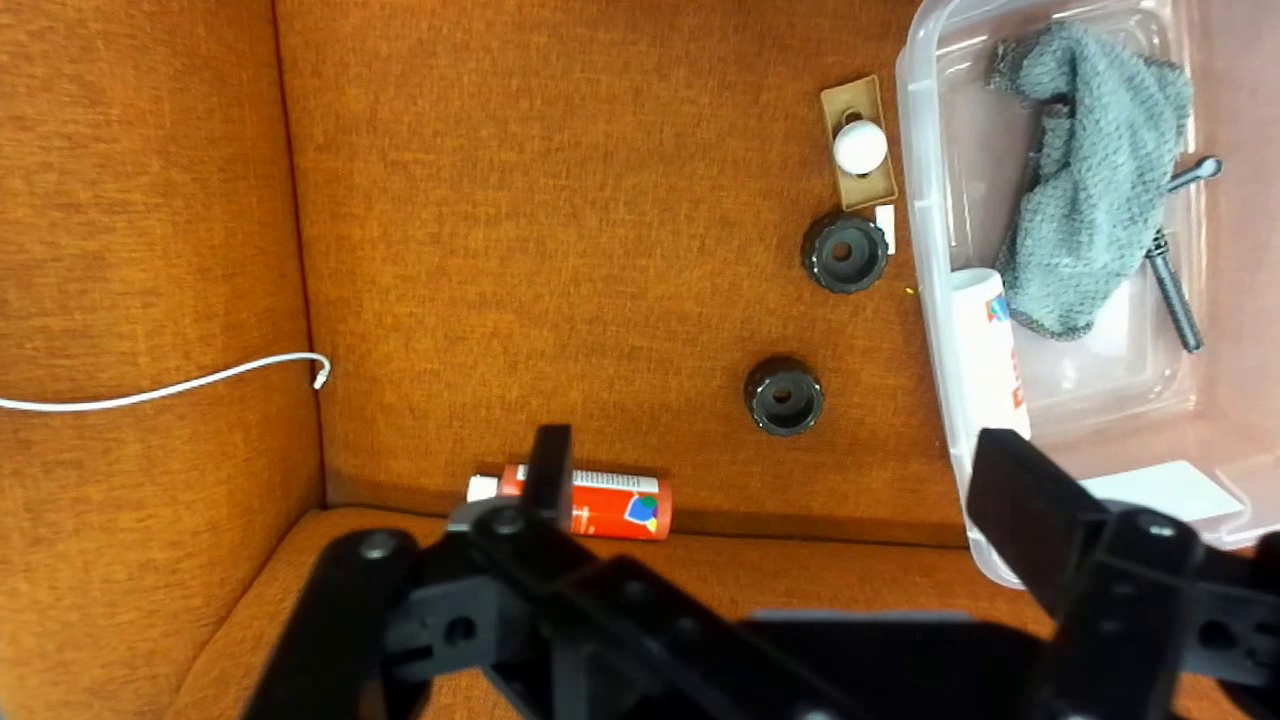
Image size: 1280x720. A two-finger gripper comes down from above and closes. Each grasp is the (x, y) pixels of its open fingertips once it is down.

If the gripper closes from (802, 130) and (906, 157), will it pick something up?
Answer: Yes

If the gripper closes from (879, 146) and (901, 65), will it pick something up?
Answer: No

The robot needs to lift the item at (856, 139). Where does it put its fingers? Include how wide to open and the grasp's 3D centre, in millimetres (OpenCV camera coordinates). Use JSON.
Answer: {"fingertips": [[843, 184], [865, 105]], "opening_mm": 57, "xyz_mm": [159, -160, 541]}

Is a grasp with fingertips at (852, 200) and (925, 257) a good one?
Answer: No

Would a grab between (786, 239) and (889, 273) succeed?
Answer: Yes

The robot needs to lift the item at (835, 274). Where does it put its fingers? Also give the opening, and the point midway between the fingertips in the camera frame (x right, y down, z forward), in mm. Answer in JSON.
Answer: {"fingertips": [[806, 291], [875, 207]], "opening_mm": 80, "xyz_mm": [156, -87, 567]}

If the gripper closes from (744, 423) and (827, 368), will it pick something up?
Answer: Yes

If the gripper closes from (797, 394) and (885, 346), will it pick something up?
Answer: No

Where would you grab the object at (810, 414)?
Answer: [[737, 414], [829, 374]]

